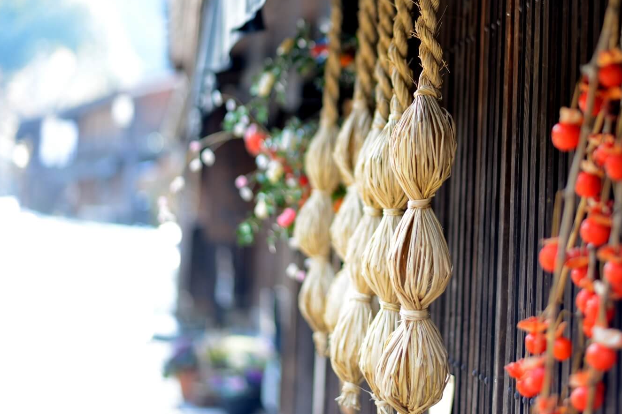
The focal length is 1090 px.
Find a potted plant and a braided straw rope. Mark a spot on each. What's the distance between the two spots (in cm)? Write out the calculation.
Potted plant: at (184, 368), depth ~ 449.4 cm
Braided straw rope: at (322, 185), depth ~ 208.1 cm
Difference in the image plane ~ 123.1 cm
Depth difference = 449.4 - 208.1 = 241.3 cm
Total distance = sqrt(difference in the image plane**2 + depth difference**2) = sqrt(123.1**2 + 241.3**2) = 270.9 cm
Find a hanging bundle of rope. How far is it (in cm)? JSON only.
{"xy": [355, 120], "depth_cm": 195.8}
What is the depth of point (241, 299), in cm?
563.7
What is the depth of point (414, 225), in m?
1.582
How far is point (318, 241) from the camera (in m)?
2.055
